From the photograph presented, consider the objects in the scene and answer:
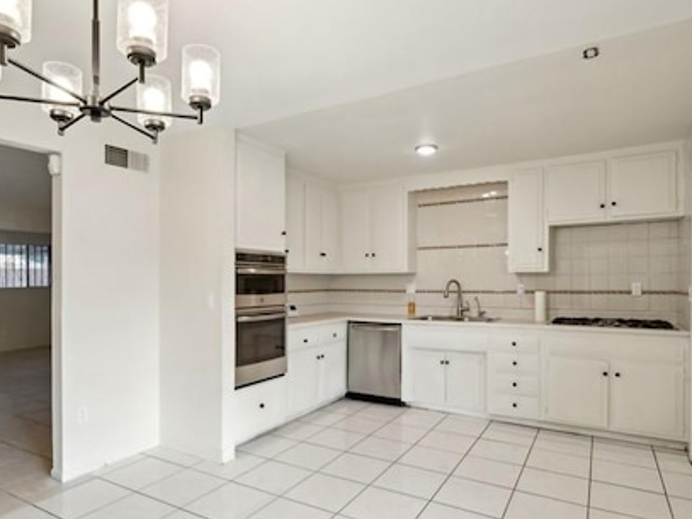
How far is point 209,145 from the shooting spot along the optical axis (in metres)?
3.26

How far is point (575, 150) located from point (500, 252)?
1.21 m

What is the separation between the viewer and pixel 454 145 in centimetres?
363

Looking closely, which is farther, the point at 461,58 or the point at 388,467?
the point at 388,467

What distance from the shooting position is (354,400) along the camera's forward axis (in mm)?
4600

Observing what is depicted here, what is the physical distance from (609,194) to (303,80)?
281 cm

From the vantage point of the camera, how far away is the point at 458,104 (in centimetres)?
279

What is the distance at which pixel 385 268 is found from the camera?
190 inches

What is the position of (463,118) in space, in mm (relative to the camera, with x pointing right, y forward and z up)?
(802, 3026, 952)

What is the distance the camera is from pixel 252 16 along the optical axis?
1984mm

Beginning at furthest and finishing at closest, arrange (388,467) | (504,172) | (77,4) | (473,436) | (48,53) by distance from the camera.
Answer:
(504,172)
(473,436)
(388,467)
(48,53)
(77,4)

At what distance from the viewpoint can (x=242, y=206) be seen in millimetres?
3365

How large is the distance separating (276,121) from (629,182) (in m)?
2.94

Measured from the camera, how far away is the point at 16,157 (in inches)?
180

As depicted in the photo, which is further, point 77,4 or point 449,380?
point 449,380

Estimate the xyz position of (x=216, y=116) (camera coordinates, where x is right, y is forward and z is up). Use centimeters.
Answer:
(-90, 309, 98)

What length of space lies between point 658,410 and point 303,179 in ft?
12.2

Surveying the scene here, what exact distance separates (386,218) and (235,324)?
2.25m

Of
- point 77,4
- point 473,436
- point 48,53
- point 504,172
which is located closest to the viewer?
point 77,4

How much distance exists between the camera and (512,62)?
2.25m

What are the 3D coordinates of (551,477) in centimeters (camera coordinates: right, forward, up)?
(136, 278, -144)

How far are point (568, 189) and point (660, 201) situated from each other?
27.1 inches

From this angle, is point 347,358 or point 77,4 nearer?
point 77,4
